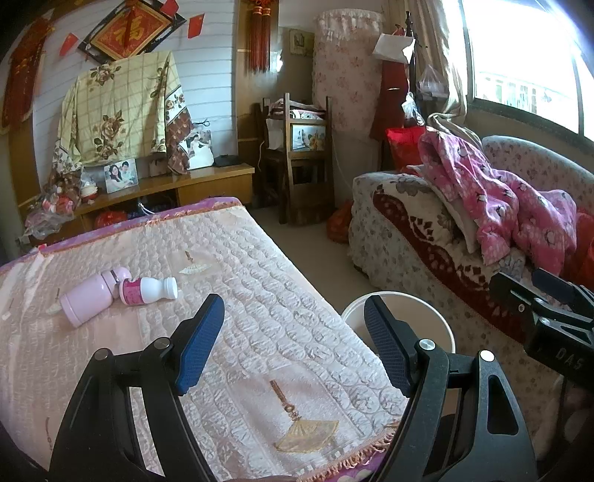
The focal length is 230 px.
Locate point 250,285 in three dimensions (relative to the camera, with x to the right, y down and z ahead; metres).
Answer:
(-0.082, 0.080, 0.432)

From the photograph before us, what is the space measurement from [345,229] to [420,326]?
99.7 cm

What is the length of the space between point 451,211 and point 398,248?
0.890 ft

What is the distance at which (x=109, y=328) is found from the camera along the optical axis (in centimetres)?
29.6

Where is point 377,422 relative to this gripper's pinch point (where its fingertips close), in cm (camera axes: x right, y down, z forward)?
(10.2, 18.1, 6.9)

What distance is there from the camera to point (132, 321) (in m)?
0.323

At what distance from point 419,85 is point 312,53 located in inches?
44.02

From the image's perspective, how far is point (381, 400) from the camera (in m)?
0.226

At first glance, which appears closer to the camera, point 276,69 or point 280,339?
point 280,339

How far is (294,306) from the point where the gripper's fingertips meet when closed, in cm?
26.5

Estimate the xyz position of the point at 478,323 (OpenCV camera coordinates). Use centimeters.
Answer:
(59.8, 25.9, 52.7)

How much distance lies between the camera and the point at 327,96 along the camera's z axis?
4.872ft

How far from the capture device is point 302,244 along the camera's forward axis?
150.4cm

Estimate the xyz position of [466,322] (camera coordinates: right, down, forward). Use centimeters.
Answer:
(58.4, 26.7, 58.0)

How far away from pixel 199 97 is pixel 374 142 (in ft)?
4.772

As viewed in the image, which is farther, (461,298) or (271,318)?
(461,298)

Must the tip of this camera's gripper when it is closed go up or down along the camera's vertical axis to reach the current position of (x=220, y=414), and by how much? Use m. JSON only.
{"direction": "down", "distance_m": 0.174}

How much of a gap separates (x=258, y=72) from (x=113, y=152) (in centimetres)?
133.0

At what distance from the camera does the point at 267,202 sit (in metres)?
1.999

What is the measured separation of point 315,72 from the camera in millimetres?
1532

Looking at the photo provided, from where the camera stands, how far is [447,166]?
0.647 m

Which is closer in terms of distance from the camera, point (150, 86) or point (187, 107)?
point (150, 86)

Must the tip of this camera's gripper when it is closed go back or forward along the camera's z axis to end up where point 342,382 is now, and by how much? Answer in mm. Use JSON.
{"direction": "forward", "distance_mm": 124}

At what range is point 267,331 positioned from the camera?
1.108ft

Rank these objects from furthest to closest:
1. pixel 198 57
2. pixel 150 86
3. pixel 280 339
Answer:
1. pixel 198 57
2. pixel 150 86
3. pixel 280 339

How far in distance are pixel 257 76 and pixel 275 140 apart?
65.7cm

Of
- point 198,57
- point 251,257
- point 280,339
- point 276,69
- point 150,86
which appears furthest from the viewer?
point 276,69
